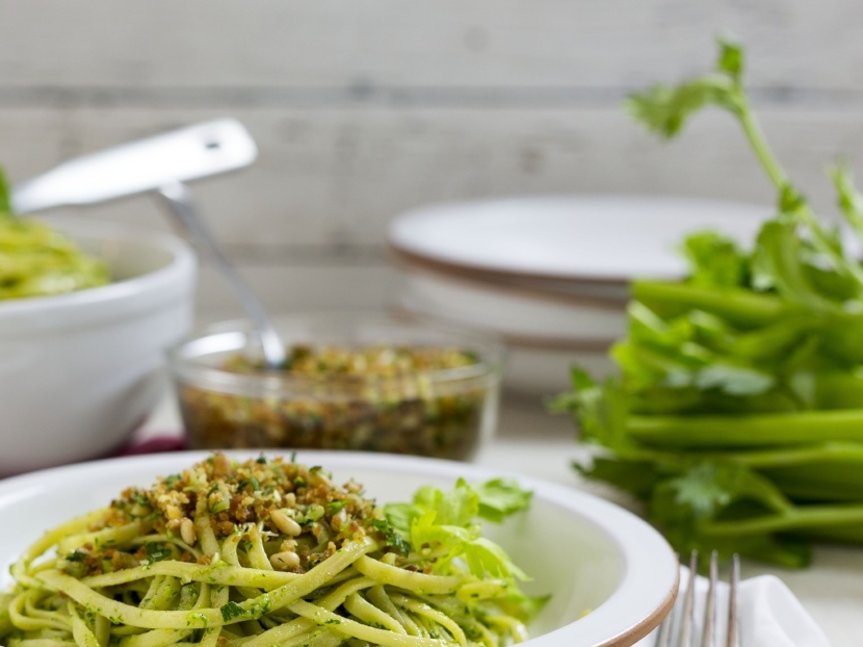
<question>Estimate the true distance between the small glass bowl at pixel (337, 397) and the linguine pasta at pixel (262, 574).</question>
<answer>18.0 cm.</answer>
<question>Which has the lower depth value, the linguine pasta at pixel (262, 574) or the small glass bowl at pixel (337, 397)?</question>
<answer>The linguine pasta.</answer>
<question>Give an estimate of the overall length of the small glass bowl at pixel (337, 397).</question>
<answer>12.0 cm.</answer>
